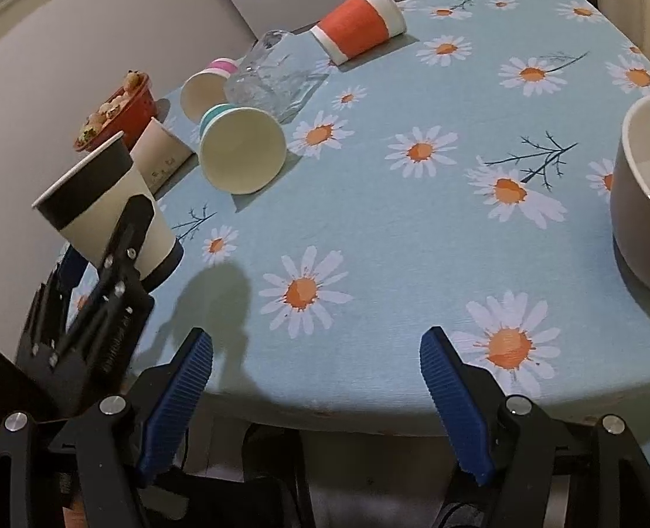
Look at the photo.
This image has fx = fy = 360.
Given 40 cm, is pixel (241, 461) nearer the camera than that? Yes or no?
No

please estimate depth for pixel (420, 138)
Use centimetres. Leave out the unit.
25.7

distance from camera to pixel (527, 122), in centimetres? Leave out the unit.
22.0

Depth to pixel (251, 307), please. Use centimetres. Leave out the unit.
24.6

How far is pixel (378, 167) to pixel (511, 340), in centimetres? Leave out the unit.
15.8

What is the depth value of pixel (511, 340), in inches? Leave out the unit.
6.4

